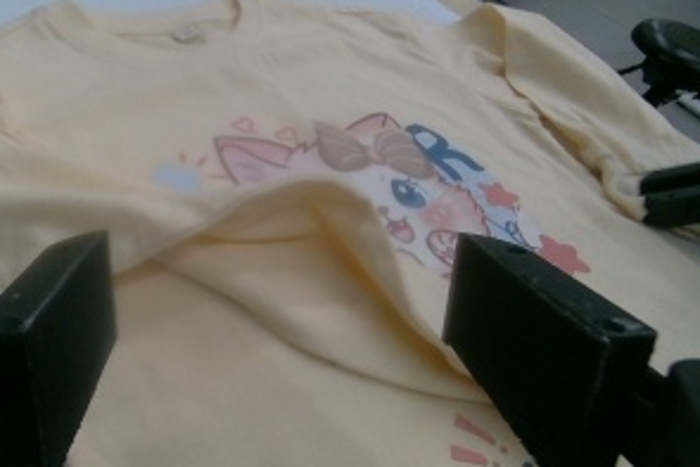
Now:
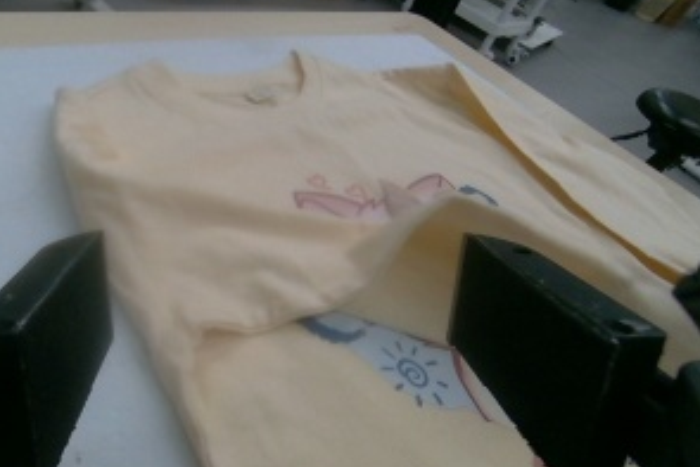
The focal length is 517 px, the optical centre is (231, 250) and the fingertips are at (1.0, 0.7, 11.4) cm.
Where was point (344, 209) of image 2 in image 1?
[271, 154]
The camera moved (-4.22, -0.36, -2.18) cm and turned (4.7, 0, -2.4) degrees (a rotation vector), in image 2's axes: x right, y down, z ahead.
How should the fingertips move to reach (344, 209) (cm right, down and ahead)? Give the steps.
Same point in image 1: (271, 154)
Lens distortion: small
Corrected for the turn = (271, 154) rotated by (-4.7, 0, 2.4) degrees = (274, 199)
Parallax in x = 274 - 344 = -70 px
Pixels from centre = 274 - 231 = 43 px
Depth = (focal length * move right - pixels from centre * move ahead) / parallax = (517 * (-4.22) - 43 * (-2.18)) / (-70) = (-2181.74 - (-93.74)) / (-70) = -2088 / (-70) = 29.8 cm
Right of the camera = (x - centre x) * depth / focal length = (344 - 231) * 29.8 / 517 = 6.5 cm
Down from the camera = (y - centre y) * depth / focal length = (209 - 250) * 29.8 / 517 = -2.4 cm
Offset = (right, down, depth) - fingertips = (6.5, -2.4, 29.8) - (1.0, 0.7, 11.4) = (5.5, -3.1, 18.4) cm
Between the fingers? no
